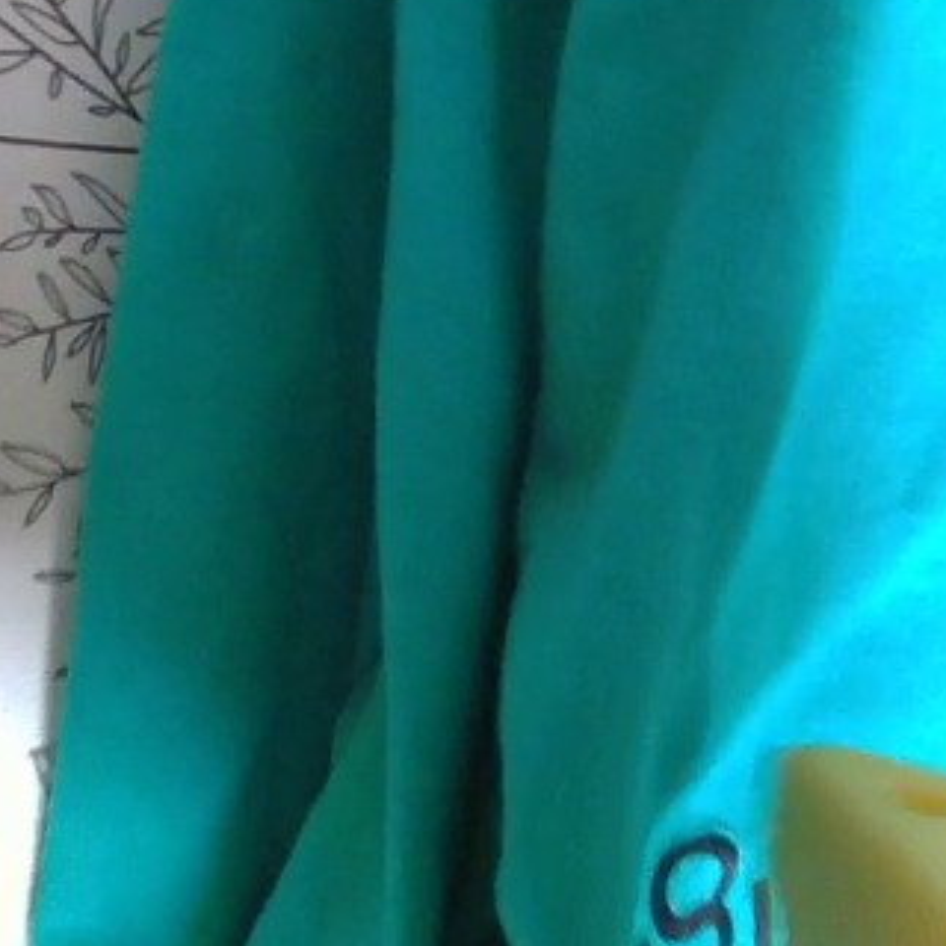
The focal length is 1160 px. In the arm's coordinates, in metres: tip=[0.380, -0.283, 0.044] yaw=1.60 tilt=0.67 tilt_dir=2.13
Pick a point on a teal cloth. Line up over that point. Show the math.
Teal cloth: at (693, 338)
Going straight down, the gripper lands at: (355, 801)
Gap right in the image ≈ 0.024 m
Gap up in the image ≈ 0.037 m
Image right, in the arm's axes = (cos(yaw), sin(yaw)) = (cos(1.60), sin(1.60)) = (-0.029, 1.000)
Image up, in the arm's axes = (-sin(yaw), cos(yaw)) = (-1.000, -0.029)
Move = gap right × image right + gap up × image up = 0.024 × (-0.029, 1.000) + 0.037 × (-1.000, -0.029) = (-0.038, 0.023) m
Goal = tip + move = (0.380, -0.283) + (-0.038, 0.023) = (0.342, -0.260) m
Length of the move = √((-0.038)² + 0.023²) = 0.044 m
Lined up already (within 0.02 m)? 0.044 ≥ 0.02, so no
